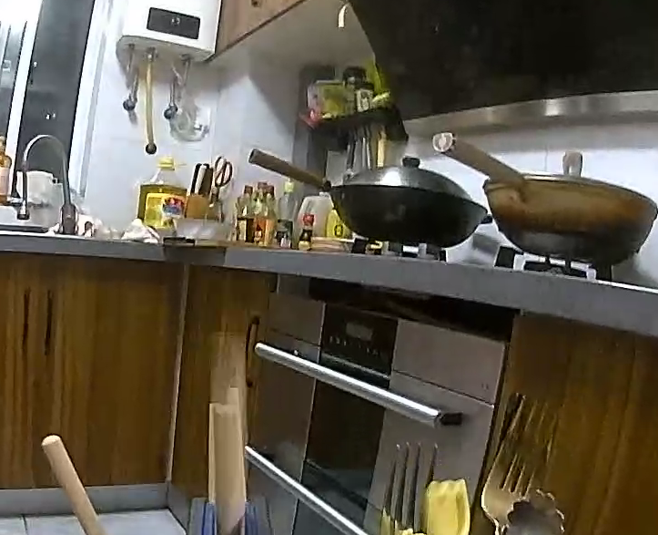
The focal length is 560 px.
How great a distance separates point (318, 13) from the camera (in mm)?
1548

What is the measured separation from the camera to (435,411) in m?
0.66

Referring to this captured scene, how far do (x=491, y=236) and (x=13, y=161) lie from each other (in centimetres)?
157.9

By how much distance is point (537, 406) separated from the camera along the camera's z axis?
0.59 metres

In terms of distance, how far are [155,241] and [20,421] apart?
23.66 inches

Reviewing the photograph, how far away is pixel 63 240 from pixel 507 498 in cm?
131.0

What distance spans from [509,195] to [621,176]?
1.353 ft

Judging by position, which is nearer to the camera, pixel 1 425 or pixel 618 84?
pixel 618 84

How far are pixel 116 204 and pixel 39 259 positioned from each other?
65.1cm

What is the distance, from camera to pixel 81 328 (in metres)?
1.35

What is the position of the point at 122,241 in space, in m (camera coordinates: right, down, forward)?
(-0.526, -0.077, 1.382)

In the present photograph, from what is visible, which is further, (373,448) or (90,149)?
(90,149)

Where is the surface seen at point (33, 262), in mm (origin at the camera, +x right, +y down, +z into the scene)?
(-732, -34, 1271)

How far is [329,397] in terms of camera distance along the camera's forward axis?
0.92 meters

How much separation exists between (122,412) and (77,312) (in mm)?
308

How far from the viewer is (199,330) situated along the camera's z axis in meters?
1.40

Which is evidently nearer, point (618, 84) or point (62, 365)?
point (618, 84)

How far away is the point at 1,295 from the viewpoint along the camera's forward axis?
4.019ft

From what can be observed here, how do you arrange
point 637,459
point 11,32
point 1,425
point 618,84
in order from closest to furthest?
point 637,459 < point 618,84 < point 1,425 < point 11,32

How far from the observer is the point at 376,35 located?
4.750ft

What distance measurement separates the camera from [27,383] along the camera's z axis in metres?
1.27

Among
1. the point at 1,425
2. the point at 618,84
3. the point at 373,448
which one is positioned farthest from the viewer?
the point at 1,425

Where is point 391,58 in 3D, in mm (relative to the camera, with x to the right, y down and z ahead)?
(188, -575, 1465)
